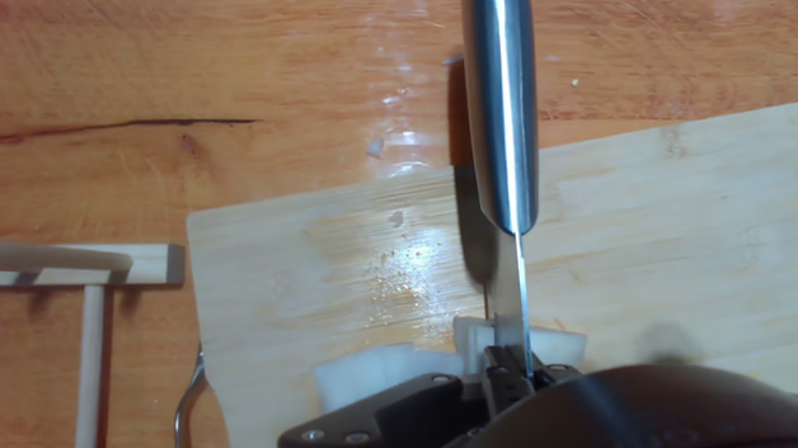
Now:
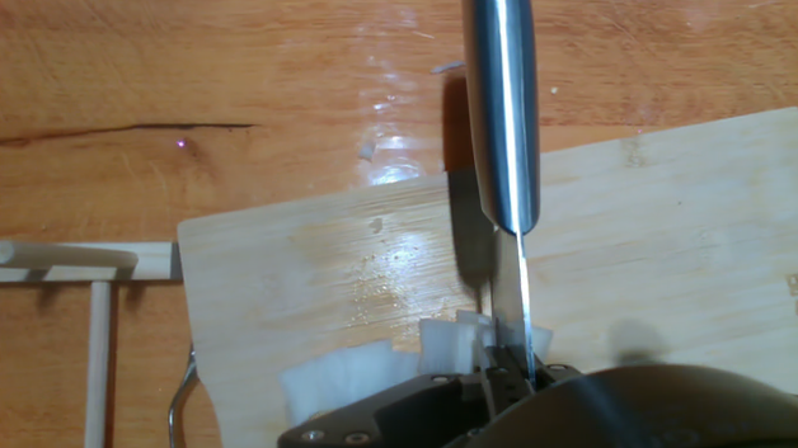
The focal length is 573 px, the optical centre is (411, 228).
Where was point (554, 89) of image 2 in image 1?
[575, 81]
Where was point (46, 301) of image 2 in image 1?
[38, 306]
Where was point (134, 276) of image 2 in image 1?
[128, 279]
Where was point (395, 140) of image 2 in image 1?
[406, 135]
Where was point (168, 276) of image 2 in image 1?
[164, 279]
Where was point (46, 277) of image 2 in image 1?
[36, 281]
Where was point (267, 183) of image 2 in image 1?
[270, 181]
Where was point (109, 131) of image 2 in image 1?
[106, 127]
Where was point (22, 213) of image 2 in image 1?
[14, 214]
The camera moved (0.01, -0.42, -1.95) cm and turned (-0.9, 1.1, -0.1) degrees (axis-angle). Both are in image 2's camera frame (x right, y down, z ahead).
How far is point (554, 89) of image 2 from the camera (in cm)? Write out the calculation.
Same point in image 1: (575, 81)
Lens distortion: small
Without the rotation = (575, 81) rotated by (0.9, -1.1, 0.1) degrees = (564, 72)
Disparity in y = 72 - 89 = -17 px
Pixels from centre = 72 - 228 = -156 px
Depth = (focal length * move down - pixels from centre * move ahead) / disparity = (573 * (-0.42) - (-156) * (-1.95)) / (-17) = (-240.66 - 304.2) / (-17) = -544.86 / (-17) = 32.1 cm
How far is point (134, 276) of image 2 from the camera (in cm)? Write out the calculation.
Same point in image 1: (128, 279)
Lens distortion: small
Without the rotation = (128, 279) rotated by (0.9, -1.1, 0.1) degrees = (114, 270)
Disparity in x = 114 - 134 = -20 px
Pixels from centre = 114 - 411 = -297 px
Depth = (focal length * move right - pixels from centre * move ahead) / disparity = (573 * 0.01 - (-297) * (-1.95)) / (-20) = (5.73 - 579.15) / (-20) = -573.42 / (-20) = 28.7 cm
